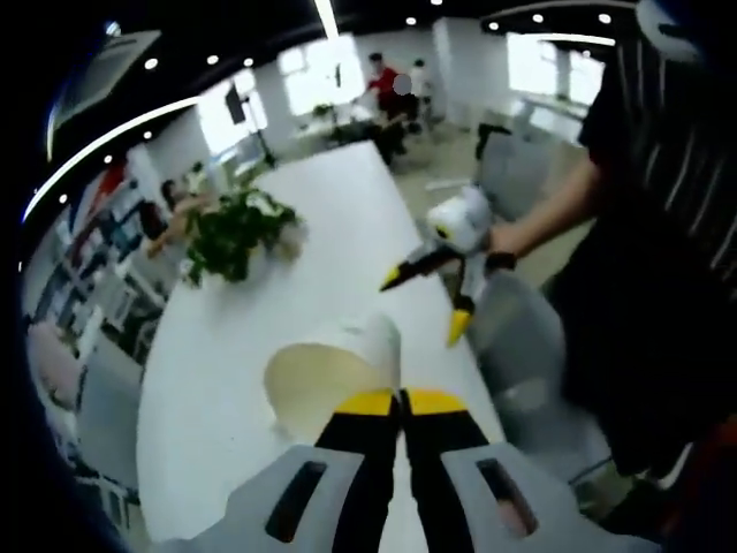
Q: How far away does the white paper cup at (328, 375) sit from the point where this was shot?
A: 10.3 centimeters.
Q: is the spot at pixel (274, 88) nearer to camera compared to the spot at pixel (328, 307)
(yes/no)
A: No.
Q: Does the spot at pixel (283, 234) lie farther from the camera than the spot at pixel (244, 363)? (yes/no)
A: Yes.
Q: What's the difference between how far the potted green plant at (236, 230) is and how far the spot at pixel (554, 316) is from the camera?
A: 23.2 centimeters.
Q: Out of the spot at pixel (205, 300) and the spot at pixel (367, 189), which one is the farther away?
A: The spot at pixel (367, 189).
